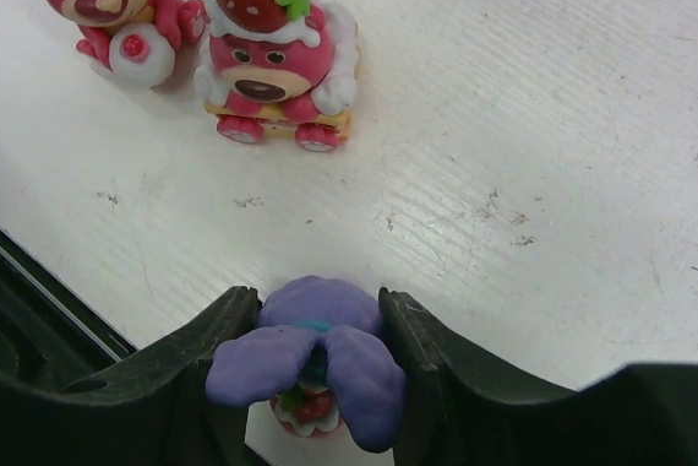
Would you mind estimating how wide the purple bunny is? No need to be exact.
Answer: about 31 mm
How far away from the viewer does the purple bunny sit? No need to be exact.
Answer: about 88 mm
